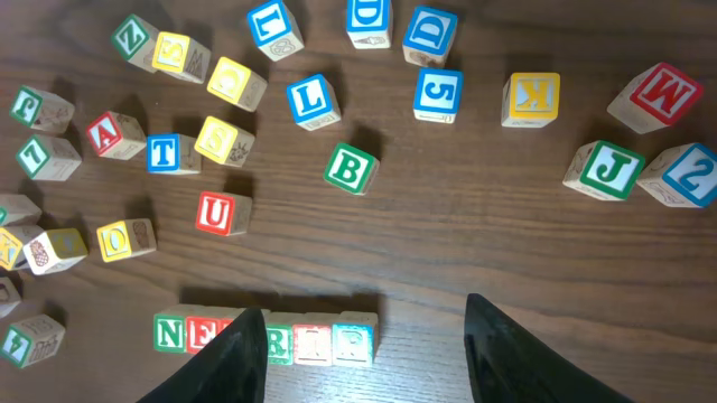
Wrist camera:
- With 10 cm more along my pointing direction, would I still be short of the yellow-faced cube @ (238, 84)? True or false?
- True
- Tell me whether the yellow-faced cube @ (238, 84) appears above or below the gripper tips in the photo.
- Above
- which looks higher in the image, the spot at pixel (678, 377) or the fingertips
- The fingertips
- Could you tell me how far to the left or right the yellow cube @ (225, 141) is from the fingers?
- 10.2 cm left
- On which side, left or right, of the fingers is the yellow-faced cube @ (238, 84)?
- Left
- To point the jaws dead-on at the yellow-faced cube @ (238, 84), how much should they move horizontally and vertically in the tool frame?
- 9.2 cm left, then 3.6 cm up
